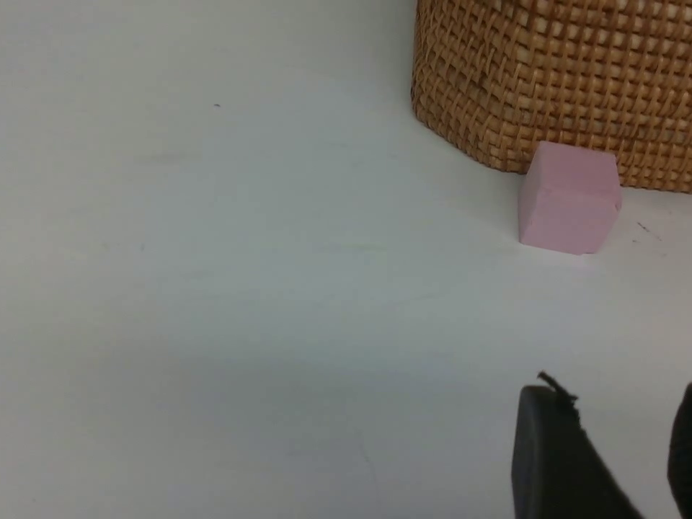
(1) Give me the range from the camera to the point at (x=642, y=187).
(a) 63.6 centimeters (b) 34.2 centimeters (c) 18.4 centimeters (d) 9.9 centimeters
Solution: (b)
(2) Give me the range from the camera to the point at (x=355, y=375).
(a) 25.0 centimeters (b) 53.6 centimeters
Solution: (a)
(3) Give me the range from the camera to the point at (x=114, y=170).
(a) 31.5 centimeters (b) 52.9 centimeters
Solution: (a)
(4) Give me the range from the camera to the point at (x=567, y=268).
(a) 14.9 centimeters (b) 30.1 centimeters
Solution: (b)
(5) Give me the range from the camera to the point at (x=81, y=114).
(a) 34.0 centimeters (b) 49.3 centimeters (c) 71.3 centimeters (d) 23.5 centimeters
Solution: (a)
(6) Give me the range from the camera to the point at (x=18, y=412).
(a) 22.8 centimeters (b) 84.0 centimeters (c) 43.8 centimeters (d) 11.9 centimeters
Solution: (a)
